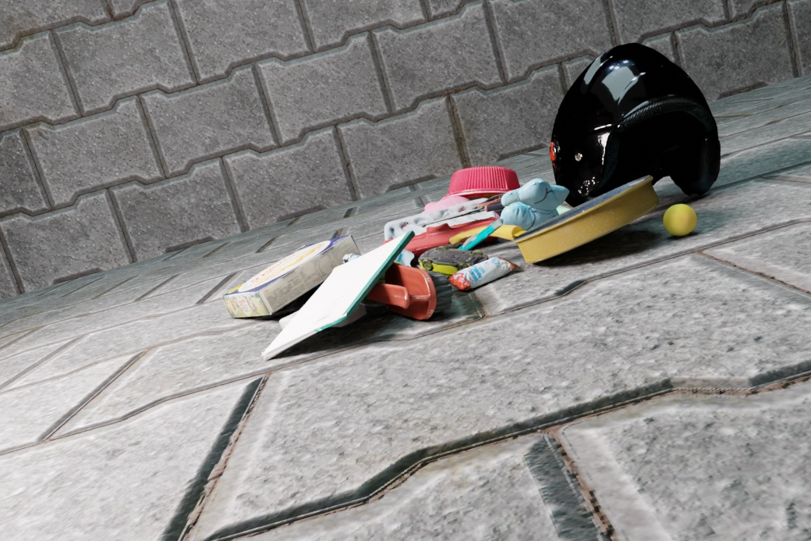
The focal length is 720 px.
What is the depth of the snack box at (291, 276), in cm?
115.3
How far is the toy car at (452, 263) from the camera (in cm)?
101.0
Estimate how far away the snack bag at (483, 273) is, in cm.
94.4
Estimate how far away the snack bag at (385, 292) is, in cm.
103.3
